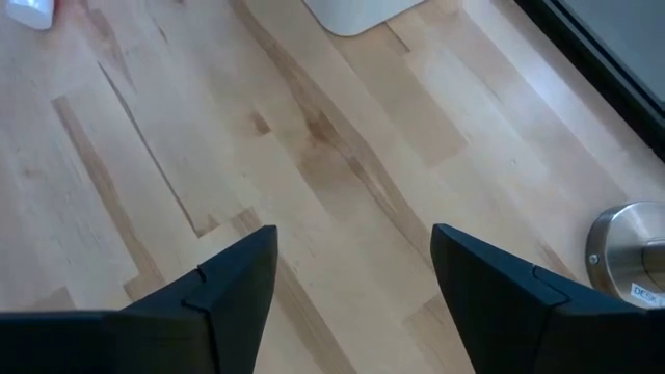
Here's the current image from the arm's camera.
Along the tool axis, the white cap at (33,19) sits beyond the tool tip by 20 centimeters.
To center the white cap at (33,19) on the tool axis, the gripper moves 25 centimeters left and 8 centimeters up.
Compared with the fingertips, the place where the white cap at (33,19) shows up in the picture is higher.
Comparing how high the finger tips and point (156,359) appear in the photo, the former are higher.
